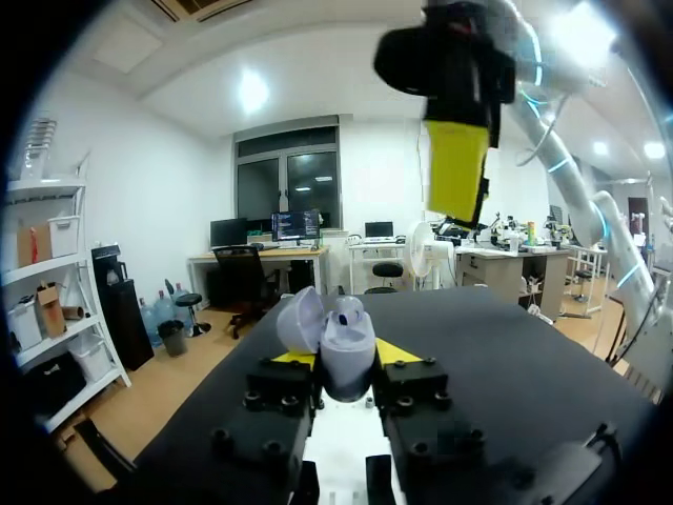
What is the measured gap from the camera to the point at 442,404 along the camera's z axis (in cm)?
6.0

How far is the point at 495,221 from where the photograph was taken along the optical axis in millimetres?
2218

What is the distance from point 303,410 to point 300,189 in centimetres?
311.7

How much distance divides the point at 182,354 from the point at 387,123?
11.582 feet

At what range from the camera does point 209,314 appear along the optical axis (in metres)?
2.34

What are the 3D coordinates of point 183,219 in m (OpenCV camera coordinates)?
(-1.961, -0.457, 2.111)

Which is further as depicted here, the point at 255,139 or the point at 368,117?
the point at 255,139

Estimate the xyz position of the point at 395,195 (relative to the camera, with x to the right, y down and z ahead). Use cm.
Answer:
(63.1, -79.3, 270.2)

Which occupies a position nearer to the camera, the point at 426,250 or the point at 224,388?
the point at 224,388

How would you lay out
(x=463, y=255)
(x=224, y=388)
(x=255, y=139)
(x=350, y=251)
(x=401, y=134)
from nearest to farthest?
(x=224, y=388)
(x=463, y=255)
(x=350, y=251)
(x=401, y=134)
(x=255, y=139)

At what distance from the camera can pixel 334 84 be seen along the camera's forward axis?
184.3 cm

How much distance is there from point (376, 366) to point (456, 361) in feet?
0.94

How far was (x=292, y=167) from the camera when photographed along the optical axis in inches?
114.66

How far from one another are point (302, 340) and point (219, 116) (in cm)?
310.1

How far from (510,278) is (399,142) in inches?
86.55

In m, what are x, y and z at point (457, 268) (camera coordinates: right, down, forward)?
(1.010, 0.104, 1.826)

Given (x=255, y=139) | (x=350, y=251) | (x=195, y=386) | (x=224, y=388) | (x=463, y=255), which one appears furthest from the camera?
(x=255, y=139)

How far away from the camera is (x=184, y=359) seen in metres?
1.34

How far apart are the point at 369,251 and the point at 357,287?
0.45 meters

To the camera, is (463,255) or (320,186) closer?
(463,255)

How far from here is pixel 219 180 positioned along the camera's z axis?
2.77 metres

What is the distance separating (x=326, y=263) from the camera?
8.527 ft

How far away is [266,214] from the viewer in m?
3.03
